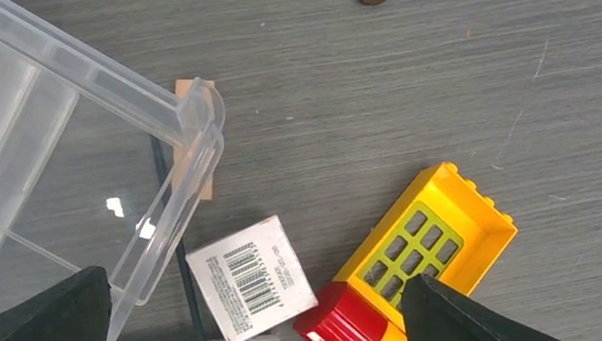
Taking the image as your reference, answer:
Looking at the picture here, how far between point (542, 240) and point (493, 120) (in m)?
0.088

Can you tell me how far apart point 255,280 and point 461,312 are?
194 millimetres

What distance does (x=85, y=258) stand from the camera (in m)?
0.324

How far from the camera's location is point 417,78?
367mm

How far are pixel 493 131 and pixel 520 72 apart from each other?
0.045 m

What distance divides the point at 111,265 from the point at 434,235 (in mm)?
212

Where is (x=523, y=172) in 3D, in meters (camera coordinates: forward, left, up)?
(0.370, -0.150, -0.003)

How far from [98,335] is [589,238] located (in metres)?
0.347

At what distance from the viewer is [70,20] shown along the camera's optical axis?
339 mm

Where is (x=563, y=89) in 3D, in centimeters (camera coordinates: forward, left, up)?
(38.0, -17.9, 5.4)

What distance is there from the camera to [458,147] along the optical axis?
14.40 inches

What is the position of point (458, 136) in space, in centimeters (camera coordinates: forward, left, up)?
(36.7, -10.5, 2.2)

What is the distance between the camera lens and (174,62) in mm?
345

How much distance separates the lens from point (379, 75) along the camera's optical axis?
14.31 inches

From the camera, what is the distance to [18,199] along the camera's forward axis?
32.2 cm

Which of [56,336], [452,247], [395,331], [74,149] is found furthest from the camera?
[452,247]

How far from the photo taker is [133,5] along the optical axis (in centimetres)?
34.6

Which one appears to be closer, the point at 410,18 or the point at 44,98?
the point at 44,98

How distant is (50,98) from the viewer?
0.331 metres

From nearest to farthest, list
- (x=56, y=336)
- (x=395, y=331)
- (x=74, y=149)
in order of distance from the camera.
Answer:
(x=56, y=336)
(x=395, y=331)
(x=74, y=149)

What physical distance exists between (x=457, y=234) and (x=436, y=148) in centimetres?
5.9

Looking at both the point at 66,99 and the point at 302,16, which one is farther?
the point at 302,16

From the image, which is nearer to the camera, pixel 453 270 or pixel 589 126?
pixel 453 270
